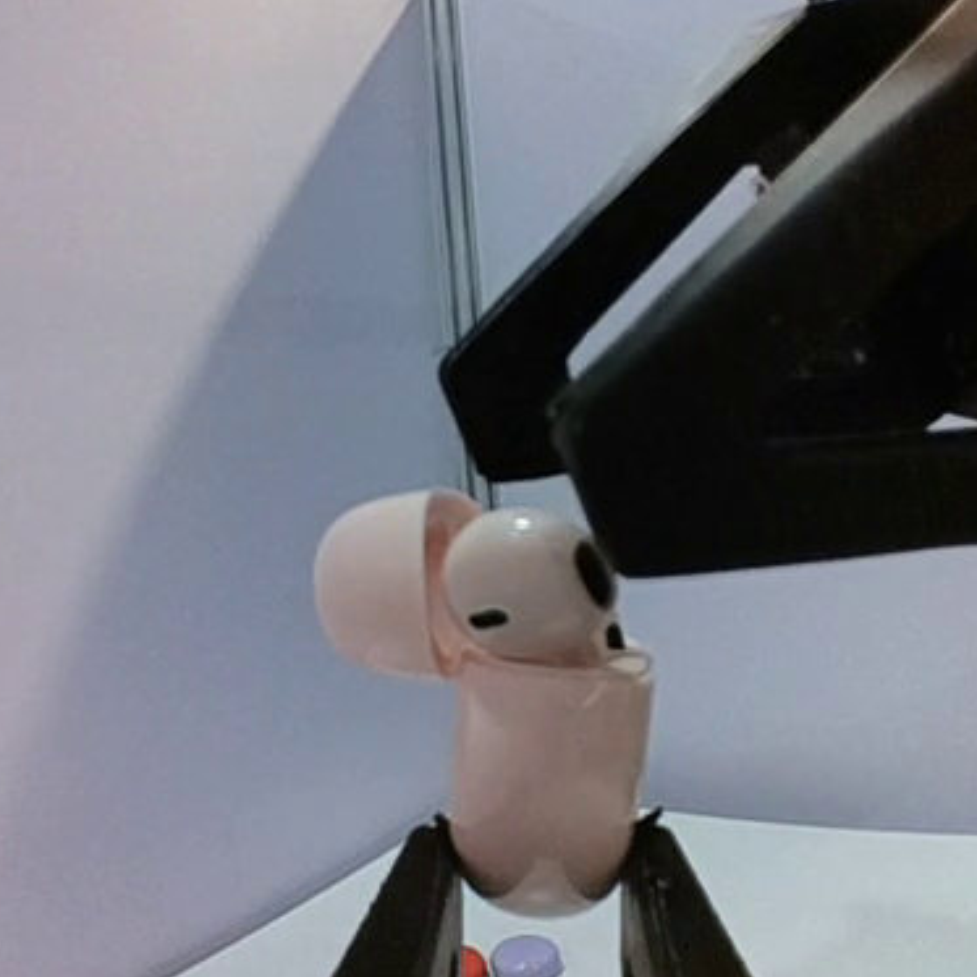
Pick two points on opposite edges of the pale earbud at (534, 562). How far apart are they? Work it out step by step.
Physical size ≈ 1.4 cm
Endpoints: (534, 509), (534, 661)
Size in pixels = 661 - 509 = 152 px
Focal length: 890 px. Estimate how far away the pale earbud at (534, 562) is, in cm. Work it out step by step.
Depth = focal length × physical size / size in pixels = 890 × 1.4 / 152 = 8.2 cm
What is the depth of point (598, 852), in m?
0.080
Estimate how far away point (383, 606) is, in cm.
8.5
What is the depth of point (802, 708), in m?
0.784
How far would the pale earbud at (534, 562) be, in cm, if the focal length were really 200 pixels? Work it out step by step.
Depth = focal length × physical size / size in pixels = 200 × 1.4 / 152 = 1.8 cm
